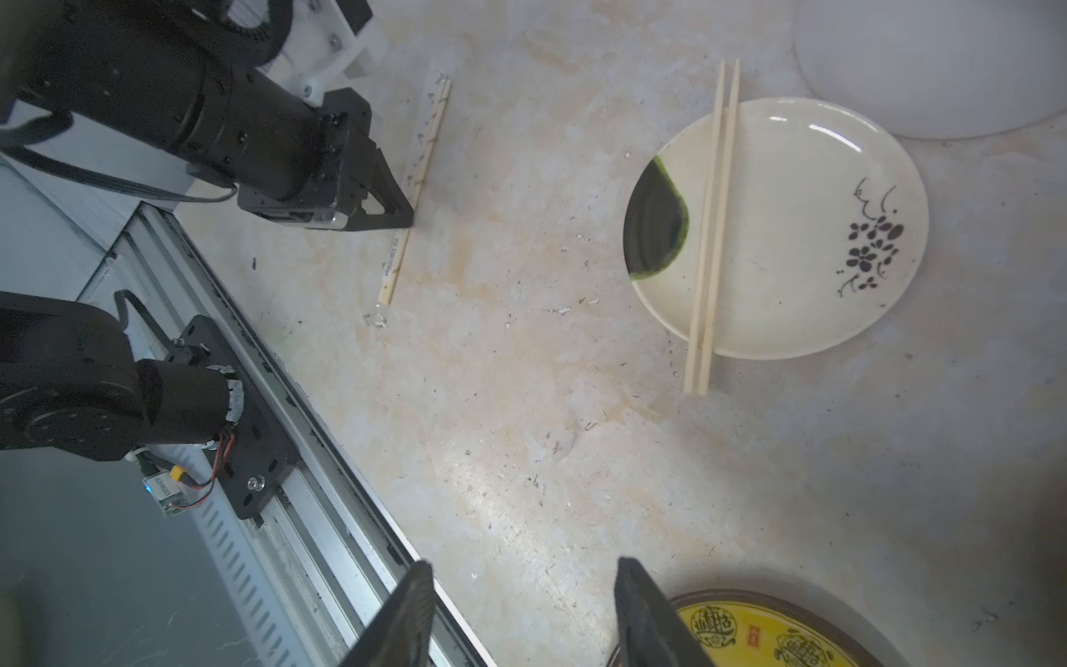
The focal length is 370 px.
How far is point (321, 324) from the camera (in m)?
0.326
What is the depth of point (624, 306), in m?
0.245
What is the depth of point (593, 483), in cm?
23.2
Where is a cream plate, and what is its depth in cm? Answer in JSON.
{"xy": [808, 190], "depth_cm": 21.8}
